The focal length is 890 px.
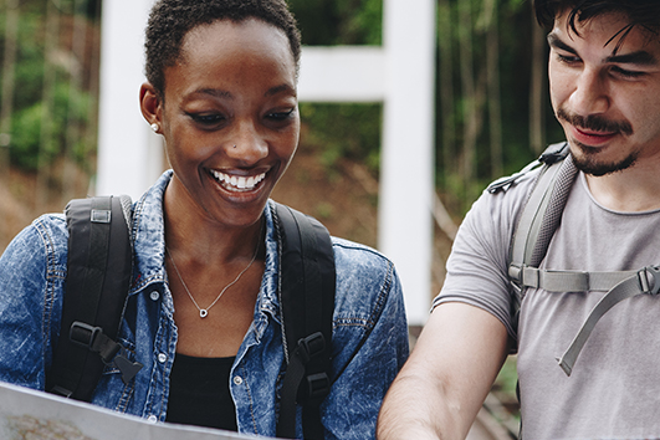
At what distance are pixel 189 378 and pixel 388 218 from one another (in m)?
3.01

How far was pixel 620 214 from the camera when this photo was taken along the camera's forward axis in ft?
3.33

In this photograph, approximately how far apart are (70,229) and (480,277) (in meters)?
0.48

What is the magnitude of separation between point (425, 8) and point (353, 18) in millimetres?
6405

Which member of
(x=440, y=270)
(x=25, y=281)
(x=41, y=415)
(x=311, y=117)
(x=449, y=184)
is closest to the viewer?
(x=41, y=415)

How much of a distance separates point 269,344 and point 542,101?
867cm

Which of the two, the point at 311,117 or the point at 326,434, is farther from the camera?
the point at 311,117

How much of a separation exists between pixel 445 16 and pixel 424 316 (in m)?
5.39

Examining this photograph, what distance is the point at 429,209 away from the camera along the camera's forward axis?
13.3ft

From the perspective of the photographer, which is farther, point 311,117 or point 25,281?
point 311,117

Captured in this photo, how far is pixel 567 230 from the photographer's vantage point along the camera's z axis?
1.05 metres

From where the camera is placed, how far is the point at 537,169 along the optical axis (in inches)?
44.9

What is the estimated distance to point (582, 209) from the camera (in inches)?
41.6

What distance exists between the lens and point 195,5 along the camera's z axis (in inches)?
40.2

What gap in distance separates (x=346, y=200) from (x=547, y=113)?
274 centimetres

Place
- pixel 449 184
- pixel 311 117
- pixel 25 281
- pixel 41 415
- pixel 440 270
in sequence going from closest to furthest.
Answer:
pixel 41 415, pixel 25 281, pixel 440 270, pixel 449 184, pixel 311 117

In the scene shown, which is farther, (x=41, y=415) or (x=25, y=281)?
(x=25, y=281)

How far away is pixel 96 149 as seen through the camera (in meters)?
9.29

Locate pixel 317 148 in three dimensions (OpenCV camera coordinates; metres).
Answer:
(-0.16, -0.90, 11.16)

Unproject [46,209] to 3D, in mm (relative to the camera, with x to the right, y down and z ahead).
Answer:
(-2680, -99, 8307)

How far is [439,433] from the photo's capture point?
95 centimetres

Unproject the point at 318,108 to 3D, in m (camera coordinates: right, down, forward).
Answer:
(-0.14, -1.41, 11.23)

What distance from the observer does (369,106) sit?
1083 centimetres
